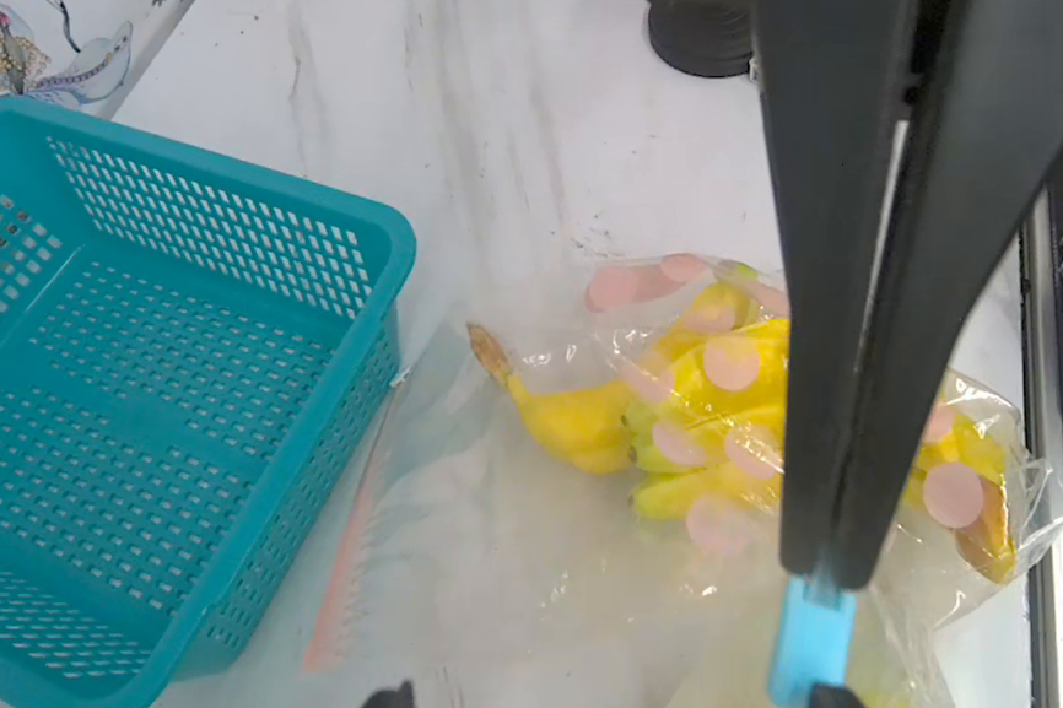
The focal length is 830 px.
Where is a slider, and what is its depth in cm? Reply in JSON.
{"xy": [809, 641], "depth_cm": 9.9}
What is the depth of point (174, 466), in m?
0.501
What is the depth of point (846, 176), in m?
0.090
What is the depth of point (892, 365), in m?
0.091
